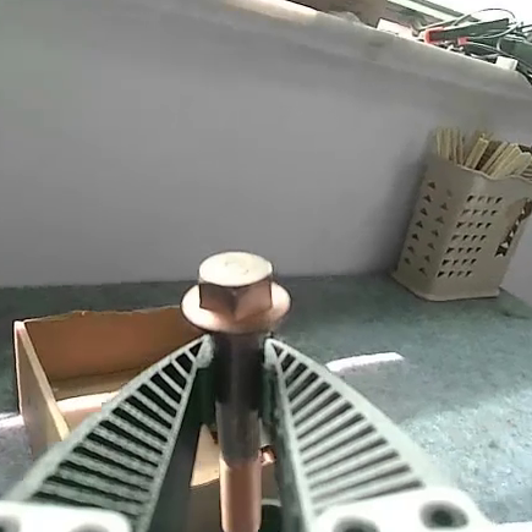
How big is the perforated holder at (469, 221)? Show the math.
Physical size ~ 15.3 cm
Edge pixels: (448, 299), (485, 176)
Size in pixels = sqrt((485 - 448)**2 + (299 - 176)**2) = 128 px
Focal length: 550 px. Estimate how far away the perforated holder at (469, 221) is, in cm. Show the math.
Depth = focal length * physical size / size in pixels = 550 * 15.3 / 128 = 65.7 cm
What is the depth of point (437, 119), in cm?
63.4
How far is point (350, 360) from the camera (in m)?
0.485
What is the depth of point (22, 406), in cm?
32.8
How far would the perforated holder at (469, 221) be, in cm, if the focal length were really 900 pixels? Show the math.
Depth = focal length * physical size / size in pixels = 900 * 15.3 / 128 = 107.6 cm
